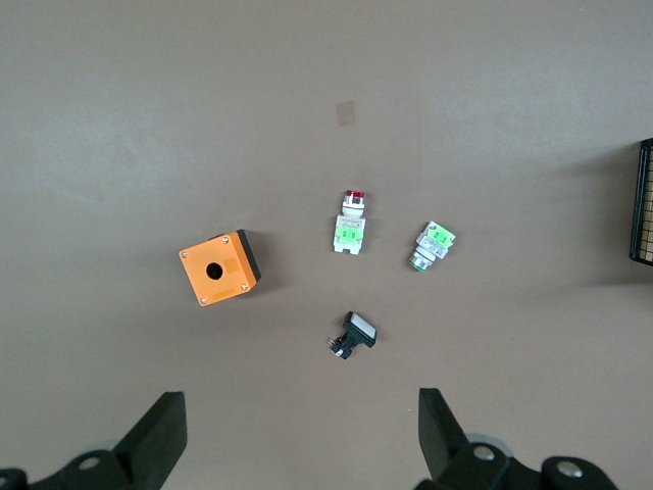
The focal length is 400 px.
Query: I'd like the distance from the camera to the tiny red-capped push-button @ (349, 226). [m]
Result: Around 0.515 m.
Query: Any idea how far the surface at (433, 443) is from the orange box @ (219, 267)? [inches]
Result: About 16.7 in.
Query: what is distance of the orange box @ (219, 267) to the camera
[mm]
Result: 513 mm, roughly.
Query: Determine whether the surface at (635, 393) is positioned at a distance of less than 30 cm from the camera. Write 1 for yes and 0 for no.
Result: 0
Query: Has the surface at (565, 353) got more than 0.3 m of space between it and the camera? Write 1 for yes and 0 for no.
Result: 1
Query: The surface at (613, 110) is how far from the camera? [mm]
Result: I'd say 495 mm.
